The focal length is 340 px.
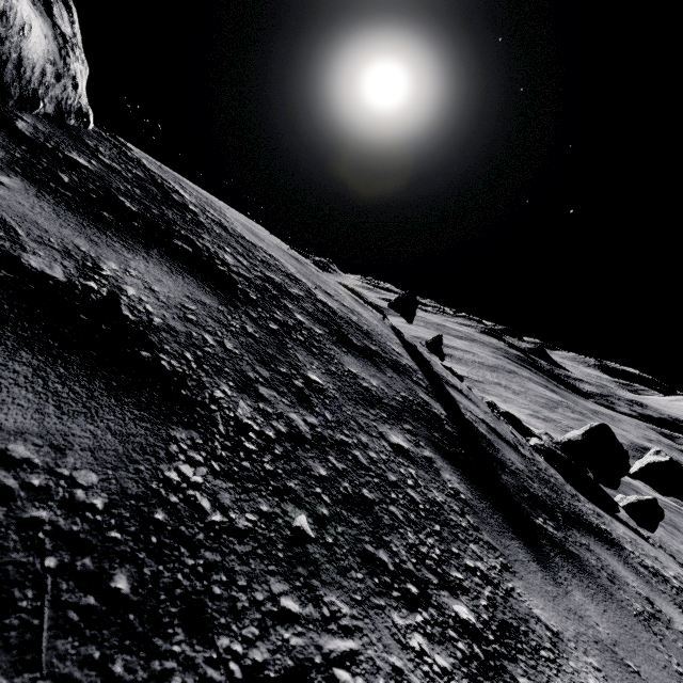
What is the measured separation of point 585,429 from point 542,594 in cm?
299

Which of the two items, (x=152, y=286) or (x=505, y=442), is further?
(x=505, y=442)

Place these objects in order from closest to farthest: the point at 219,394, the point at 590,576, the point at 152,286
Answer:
the point at 219,394 < the point at 152,286 < the point at 590,576

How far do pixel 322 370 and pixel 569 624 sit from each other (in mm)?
1609

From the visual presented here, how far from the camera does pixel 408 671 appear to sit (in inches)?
32.7

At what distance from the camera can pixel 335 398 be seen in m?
1.82

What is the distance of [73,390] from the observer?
0.85m

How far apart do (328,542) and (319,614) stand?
0.20 m

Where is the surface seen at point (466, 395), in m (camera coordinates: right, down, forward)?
(1.93, 0.83, 5.25)

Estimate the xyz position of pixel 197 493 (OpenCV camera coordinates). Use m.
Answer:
(-0.36, 0.38, 0.85)

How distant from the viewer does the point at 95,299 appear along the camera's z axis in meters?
1.16

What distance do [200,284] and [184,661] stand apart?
5.08ft

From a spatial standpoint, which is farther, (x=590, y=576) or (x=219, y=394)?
(x=590, y=576)

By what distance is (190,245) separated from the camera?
2.13 meters

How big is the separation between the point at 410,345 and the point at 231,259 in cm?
385

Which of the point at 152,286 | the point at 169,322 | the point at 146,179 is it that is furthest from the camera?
the point at 146,179

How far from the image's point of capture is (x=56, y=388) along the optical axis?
32.2 inches

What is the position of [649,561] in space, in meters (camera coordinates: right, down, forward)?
(3.22, 2.31, 3.57)

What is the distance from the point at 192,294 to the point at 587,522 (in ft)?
13.6

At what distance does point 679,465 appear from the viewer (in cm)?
1950

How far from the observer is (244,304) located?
198 centimetres

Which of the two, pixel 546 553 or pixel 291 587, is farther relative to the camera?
pixel 546 553

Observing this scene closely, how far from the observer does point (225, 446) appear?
3.40ft
